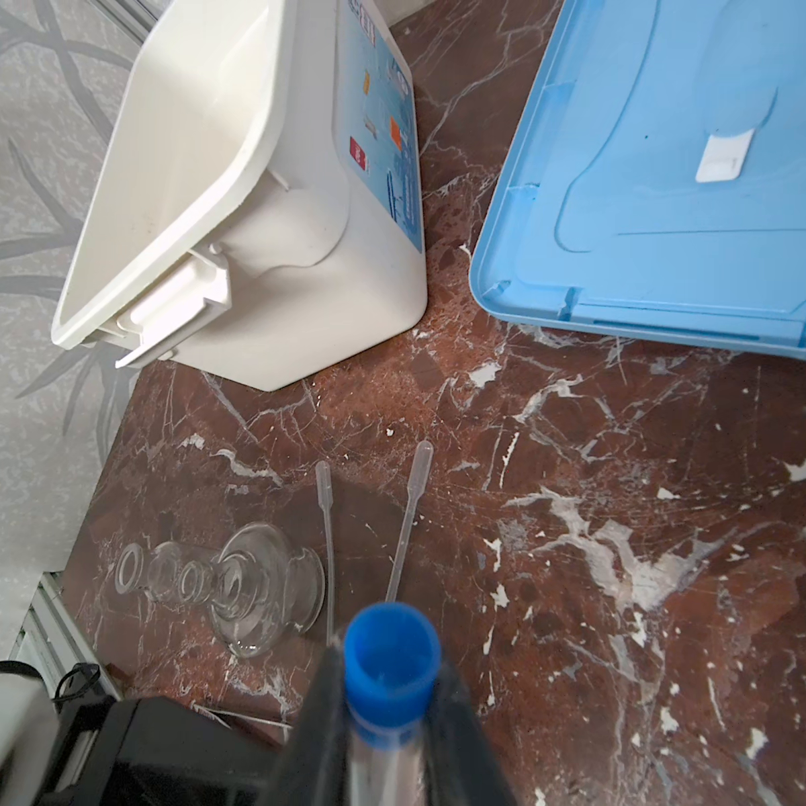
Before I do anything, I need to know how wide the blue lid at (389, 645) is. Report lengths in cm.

1.6 cm wide.

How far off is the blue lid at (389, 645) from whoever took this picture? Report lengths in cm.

About 8.1 cm from the camera.

